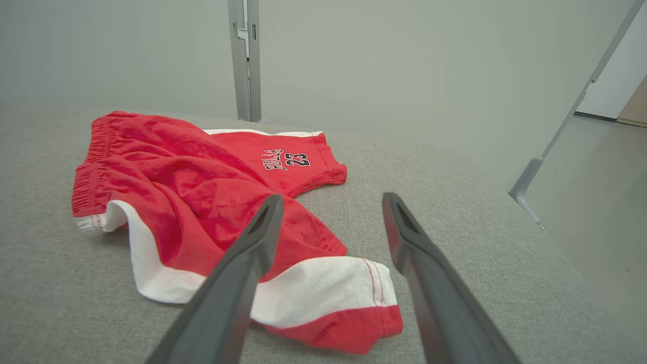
**Pixel [403, 187] and pixel [238, 252]: which one is nearer to the camera?**
Pixel [238, 252].

**Pixel [130, 171] and pixel [329, 266]: which one is nearer to the camera?**
Pixel [329, 266].

**Pixel [90, 279] and pixel [480, 50]: which one is nearer to the camera?**
Pixel [90, 279].

**Please report the distance between the lens and pixel [275, 75].**
Approximately 72.5 cm.

**How far is pixel [238, 252] from pixel [130, 171]?**
Approximately 21.8 cm.

**Distance of pixel [403, 187] relative to pixel [275, 75]?**
Approximately 56.3 cm.

